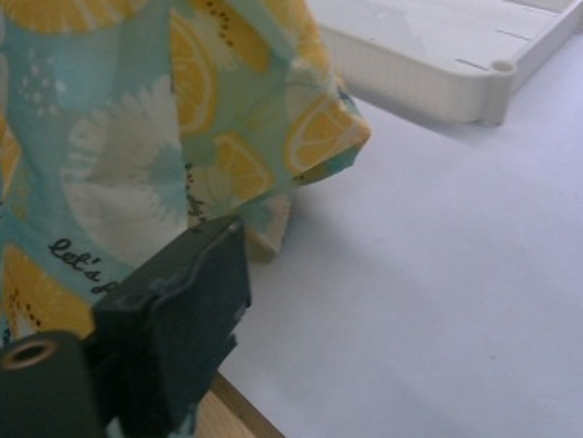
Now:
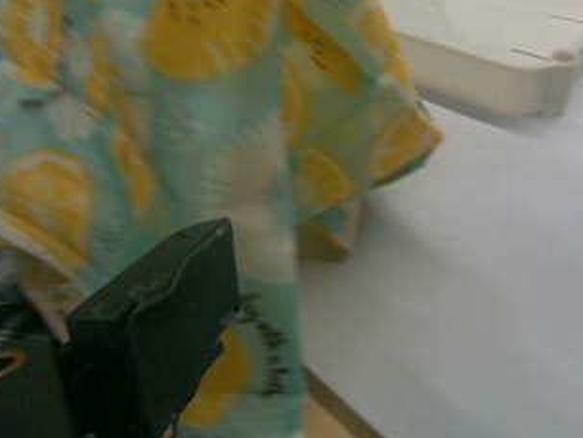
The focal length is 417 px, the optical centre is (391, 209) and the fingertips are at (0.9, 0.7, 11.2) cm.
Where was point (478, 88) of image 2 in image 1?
[419, 93]
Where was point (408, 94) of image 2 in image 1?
[327, 82]
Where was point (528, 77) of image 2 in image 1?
[468, 85]
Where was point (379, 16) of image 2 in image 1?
out of view
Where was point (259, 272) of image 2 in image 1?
[141, 259]
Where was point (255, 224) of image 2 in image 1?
[134, 204]
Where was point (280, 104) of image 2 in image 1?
[170, 74]
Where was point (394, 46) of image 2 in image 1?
[312, 30]
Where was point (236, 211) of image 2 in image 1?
[109, 187]
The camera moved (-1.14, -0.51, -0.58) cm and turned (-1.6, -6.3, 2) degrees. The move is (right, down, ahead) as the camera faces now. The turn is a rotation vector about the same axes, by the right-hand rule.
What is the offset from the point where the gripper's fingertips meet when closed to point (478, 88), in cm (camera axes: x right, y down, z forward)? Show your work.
In image 1: (419, 93)
Lens distortion: small, but the shift is too small to rely on once the turn is undone
Depth: about 26.6 cm
Right of the camera = (x - centre x) * depth / focal length = (478 - 391) * 26.6 / 417 = 5.5 cm
Down from the camera = (y - centre y) * depth / focal length = (88 - 209) * 26.6 / 417 = -7.7 cm
Offset = (right, down, depth) - fingertips = (5.5, -7.7, 26.6) - (0.9, 0.7, 11.2) = (4.6, -8.4, 15.4) cm
Between the fingers? no
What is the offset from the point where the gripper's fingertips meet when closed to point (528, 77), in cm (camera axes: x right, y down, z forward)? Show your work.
In image 1: (468, 85)
Lens distortion: small, but the shift is too small to rely on once the turn is undone
Depth: about 24.2 cm
Right of the camera = (x - centre x) * depth / focal length = (528 - 391) * 24.2 / 417 = 8.0 cm
Down from the camera = (y - centre y) * depth / focal length = (77 - 209) * 24.2 / 417 = -7.7 cm
Offset = (right, down, depth) - fingertips = (8.0, -7.7, 24.2) - (0.9, 0.7, 11.2) = (7.1, -8.4, 13.0) cm
Between the fingers? no
